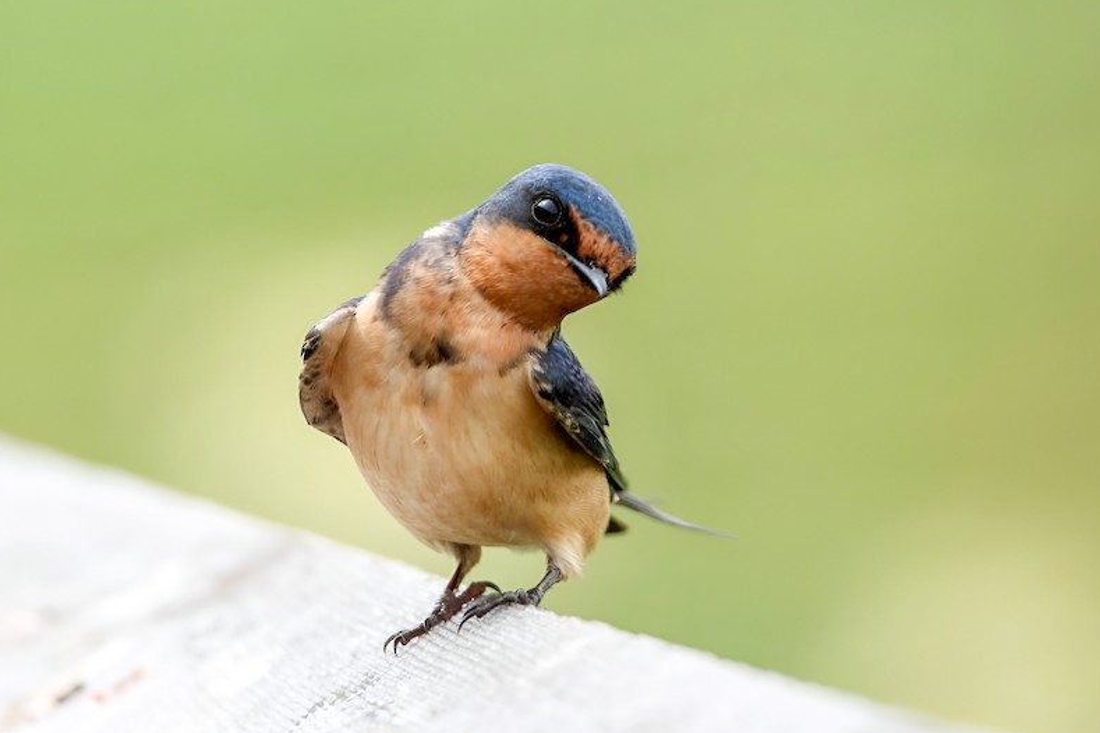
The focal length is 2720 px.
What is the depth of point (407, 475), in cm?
56.7
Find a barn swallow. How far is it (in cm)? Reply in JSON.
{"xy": [484, 385], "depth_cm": 56.6}
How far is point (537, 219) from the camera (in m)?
0.54
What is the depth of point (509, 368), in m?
0.57
